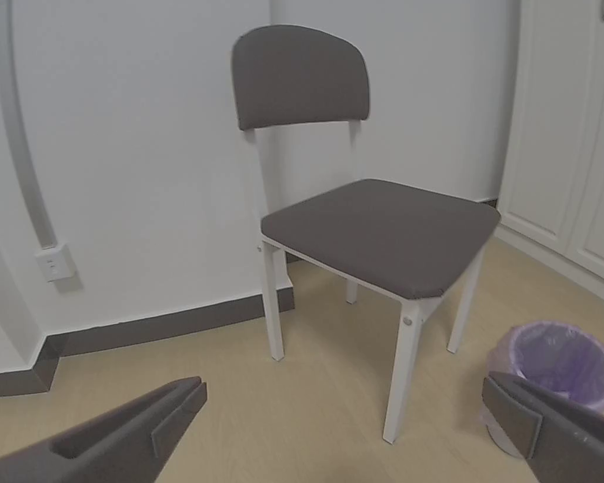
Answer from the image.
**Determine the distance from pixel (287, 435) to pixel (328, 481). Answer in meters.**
0.138 m

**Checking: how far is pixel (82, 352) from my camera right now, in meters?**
0.836 m

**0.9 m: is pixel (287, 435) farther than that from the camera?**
No

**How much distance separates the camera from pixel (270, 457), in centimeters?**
56.7 cm

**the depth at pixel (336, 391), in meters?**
0.705 m

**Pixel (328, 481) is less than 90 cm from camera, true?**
Yes

